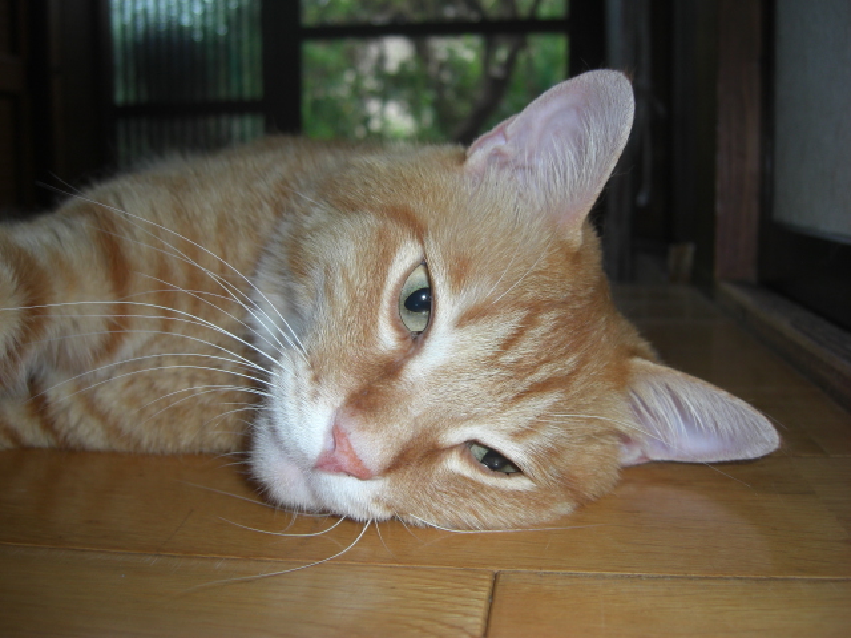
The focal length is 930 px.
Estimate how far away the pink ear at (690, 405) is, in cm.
28.7
